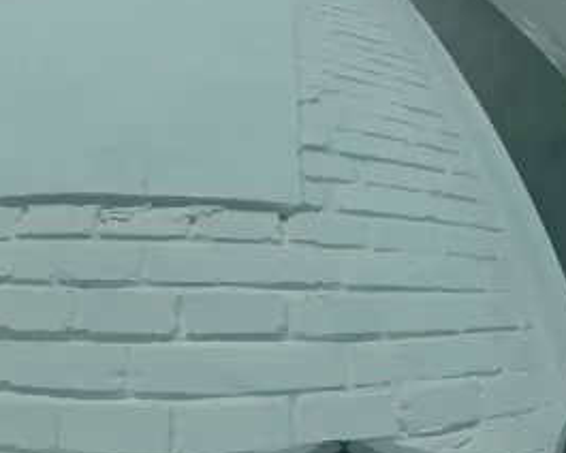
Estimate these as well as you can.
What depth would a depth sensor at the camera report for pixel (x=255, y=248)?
About 400 mm.
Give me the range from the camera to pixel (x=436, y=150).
It's about 607 mm away.
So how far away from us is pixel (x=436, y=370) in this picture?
The camera is 326 mm from pixel (x=436, y=370).
